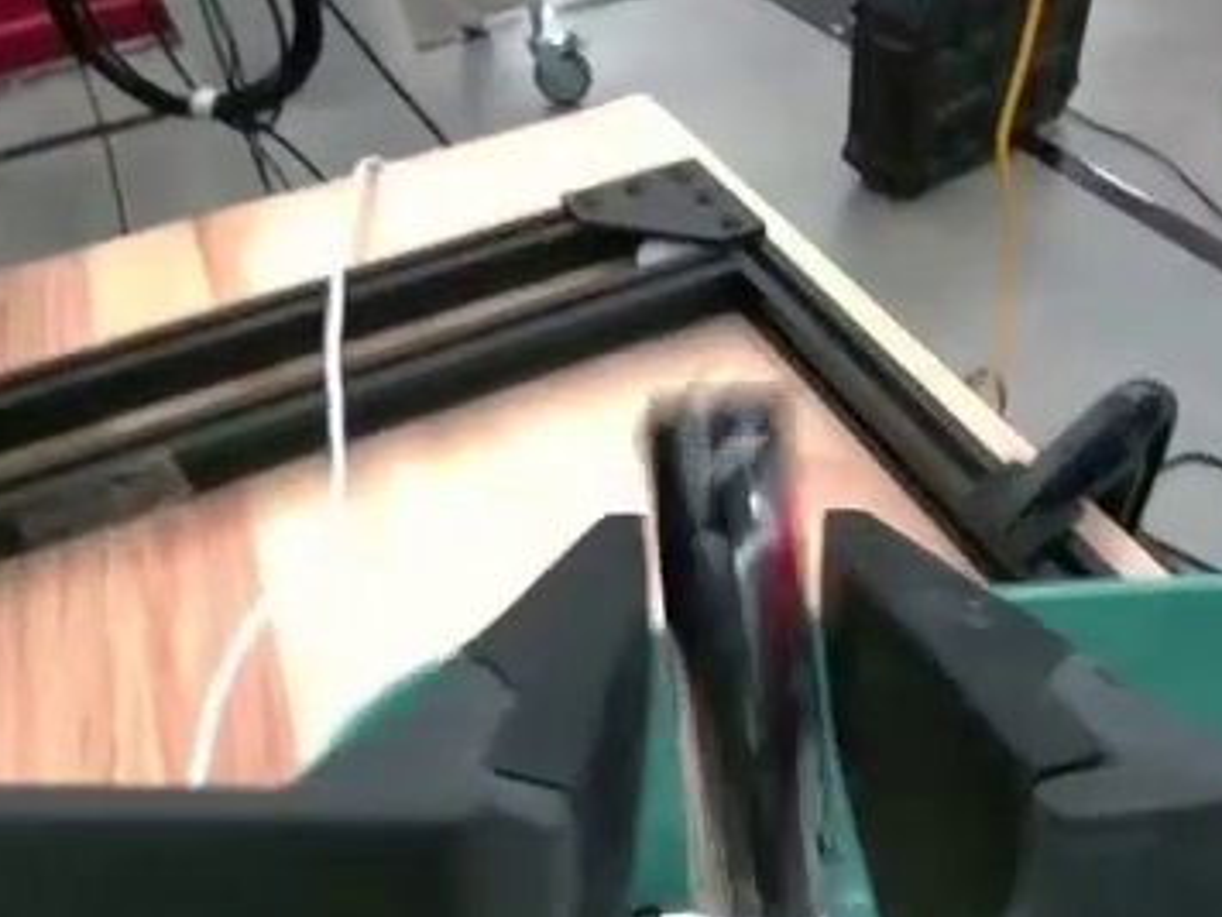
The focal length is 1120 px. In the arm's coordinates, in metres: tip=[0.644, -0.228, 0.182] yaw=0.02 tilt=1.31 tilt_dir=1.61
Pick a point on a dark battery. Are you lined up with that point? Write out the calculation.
Dark battery: at (729, 492)
Going straight down, the gripper lands at: (726, 559)
Error right in the image ≈ 0.000 m
Error up in the image ≈ -0.005 m (measured parallel to the ground, though from here the point appears above the landing spot)
Image right, in the arm's axes = (cos(yaw), sin(yaw)) = (cos(0.02), sin(0.02)) = (1.000, 0.020)
Image up, in the arm's axes = (-sin(yaw), cos(yaw)) = (-0.020, 1.000)
Move = error right × image right + error up × image up = 0.000 × (1.000, 0.020) + (-0.005) × (-0.020, 1.000) = (0.000, -0.005) m
New position = tip + move = (0.644, -0.228) + (0.000, -0.005) = (0.644, -0.233) m
Length of the move = √(0.000² + (-0.005)²) = 0.005 m
Lined up (within 0.02 m)? 0.005 < 0.02, so yes
